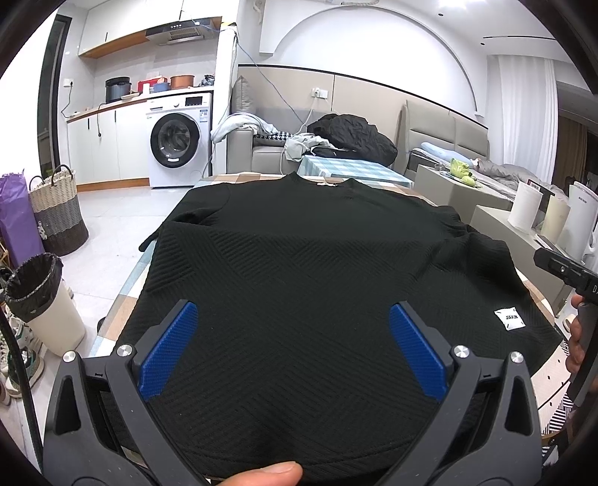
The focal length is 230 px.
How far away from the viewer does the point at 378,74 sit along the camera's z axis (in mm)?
2264

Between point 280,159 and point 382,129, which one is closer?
point 280,159

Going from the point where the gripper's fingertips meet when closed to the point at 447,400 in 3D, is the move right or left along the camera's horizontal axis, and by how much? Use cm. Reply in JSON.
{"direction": "right", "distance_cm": 4.6}

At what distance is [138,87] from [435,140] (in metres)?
4.069

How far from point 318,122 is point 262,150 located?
66.6 centimetres

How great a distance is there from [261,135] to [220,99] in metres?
0.536

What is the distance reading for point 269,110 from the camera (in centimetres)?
236.9

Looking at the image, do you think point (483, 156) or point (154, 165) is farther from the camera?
point (483, 156)

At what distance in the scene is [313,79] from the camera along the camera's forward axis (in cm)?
225.6

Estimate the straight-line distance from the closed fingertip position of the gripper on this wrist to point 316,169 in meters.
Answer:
1.424

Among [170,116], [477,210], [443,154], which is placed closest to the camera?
[477,210]

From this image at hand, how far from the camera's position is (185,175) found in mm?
2080

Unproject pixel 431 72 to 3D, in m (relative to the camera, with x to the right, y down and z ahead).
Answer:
(1.999, -2.382, 2.241)

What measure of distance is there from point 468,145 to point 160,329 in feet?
13.814

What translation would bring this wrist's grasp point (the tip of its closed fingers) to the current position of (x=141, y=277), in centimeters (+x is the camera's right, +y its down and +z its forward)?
(-21.3, 2.3, 13.6)

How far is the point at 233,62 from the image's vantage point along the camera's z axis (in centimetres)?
173.9

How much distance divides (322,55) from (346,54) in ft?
1.014

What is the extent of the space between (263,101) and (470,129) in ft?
10.688

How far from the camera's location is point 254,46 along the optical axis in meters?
1.927

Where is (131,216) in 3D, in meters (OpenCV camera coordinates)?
(-1.475, -0.178, 1.697)

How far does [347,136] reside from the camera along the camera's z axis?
1906 millimetres

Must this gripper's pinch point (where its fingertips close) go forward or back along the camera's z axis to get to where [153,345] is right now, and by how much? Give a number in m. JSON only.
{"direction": "back", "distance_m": 0.059}

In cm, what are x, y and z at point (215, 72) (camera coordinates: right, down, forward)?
(-71.3, -149.0, 161.5)

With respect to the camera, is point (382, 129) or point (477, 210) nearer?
point (477, 210)

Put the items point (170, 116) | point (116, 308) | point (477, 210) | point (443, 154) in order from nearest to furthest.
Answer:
point (116, 308), point (477, 210), point (170, 116), point (443, 154)

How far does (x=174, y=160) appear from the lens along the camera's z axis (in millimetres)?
1985

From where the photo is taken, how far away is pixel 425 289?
0.308 metres
